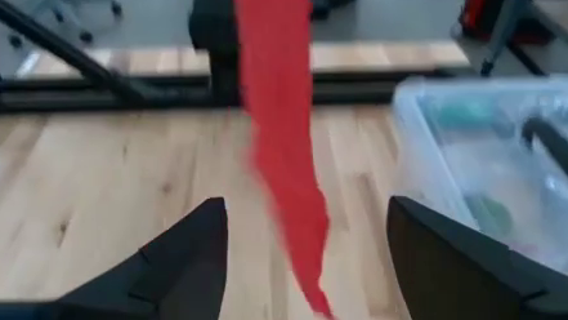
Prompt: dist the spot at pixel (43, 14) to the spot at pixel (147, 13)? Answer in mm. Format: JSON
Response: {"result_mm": 652}

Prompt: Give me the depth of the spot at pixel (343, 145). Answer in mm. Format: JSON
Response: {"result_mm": 557}

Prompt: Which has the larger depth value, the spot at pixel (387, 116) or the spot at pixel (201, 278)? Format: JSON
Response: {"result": "spot at pixel (387, 116)"}

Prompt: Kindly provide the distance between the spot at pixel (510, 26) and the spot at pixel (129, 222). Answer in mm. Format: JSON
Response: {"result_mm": 2027}

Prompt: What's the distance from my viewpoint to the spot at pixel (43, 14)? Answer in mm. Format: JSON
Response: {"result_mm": 2558}

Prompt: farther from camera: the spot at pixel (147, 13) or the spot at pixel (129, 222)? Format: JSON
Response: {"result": "spot at pixel (147, 13)"}

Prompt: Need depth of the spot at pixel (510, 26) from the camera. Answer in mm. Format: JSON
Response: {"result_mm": 1923}

